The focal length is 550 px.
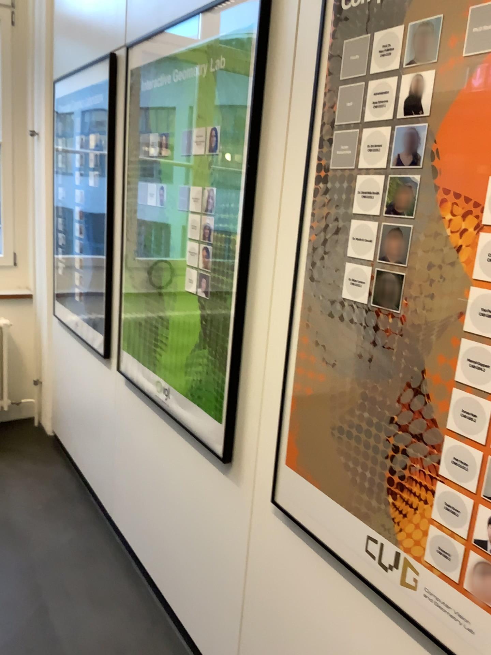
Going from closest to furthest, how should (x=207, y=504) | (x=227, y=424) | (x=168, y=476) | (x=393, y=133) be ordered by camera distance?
(x=393, y=133) < (x=227, y=424) < (x=207, y=504) < (x=168, y=476)

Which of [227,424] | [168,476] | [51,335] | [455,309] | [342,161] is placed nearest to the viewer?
[455,309]

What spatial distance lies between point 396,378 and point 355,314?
0.16 m

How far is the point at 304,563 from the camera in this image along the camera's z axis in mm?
1363

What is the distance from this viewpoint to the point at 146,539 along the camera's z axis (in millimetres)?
2291

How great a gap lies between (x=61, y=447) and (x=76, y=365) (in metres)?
0.70

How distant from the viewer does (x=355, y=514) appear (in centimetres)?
117

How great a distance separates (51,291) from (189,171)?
6.51 ft

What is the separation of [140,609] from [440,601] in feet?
4.98

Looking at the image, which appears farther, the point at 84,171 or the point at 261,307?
the point at 84,171

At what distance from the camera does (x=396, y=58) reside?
3.32 ft

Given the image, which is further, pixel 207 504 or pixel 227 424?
pixel 207 504

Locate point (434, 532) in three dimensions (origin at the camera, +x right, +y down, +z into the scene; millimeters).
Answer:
(344, 383, 991)

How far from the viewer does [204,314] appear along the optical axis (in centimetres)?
169

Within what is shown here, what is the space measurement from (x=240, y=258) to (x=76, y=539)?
175cm

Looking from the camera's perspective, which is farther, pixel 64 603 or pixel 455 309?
pixel 64 603

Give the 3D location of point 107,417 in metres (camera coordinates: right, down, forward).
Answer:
(-0.66, 0.47, 2.64)

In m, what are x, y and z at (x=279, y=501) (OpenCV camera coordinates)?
(0.09, 0.47, 1.42)

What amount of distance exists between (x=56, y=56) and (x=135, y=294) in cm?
169

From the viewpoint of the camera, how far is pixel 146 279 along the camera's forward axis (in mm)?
2121

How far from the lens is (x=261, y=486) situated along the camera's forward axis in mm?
1520

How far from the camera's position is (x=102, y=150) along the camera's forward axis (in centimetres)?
243

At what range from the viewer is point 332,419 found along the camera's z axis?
47.8 inches
